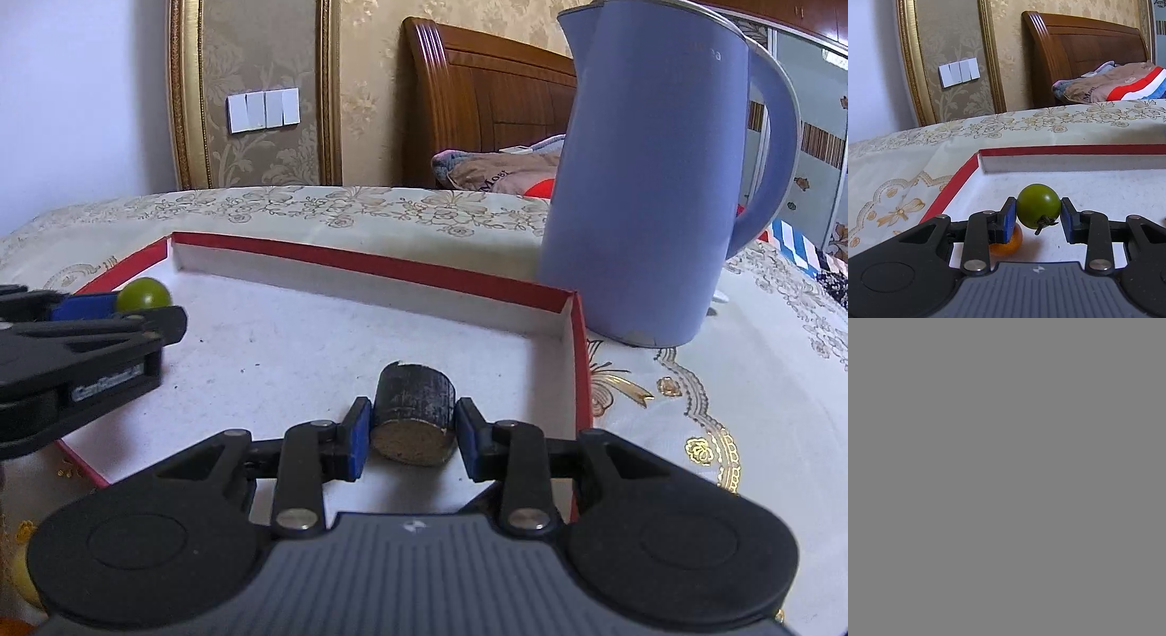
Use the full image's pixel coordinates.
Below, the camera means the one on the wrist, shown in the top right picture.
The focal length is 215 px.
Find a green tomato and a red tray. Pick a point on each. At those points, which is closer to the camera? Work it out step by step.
Green tomato: pixel (1039, 206), depth ≈ 13.7 cm
Red tray: pixel (1093, 150), depth ≈ 25.5 cm
Depths: 13.7 < 25.5
Closer: green tomato
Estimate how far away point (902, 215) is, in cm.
21.4
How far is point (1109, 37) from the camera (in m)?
1.472
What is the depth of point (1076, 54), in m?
1.190
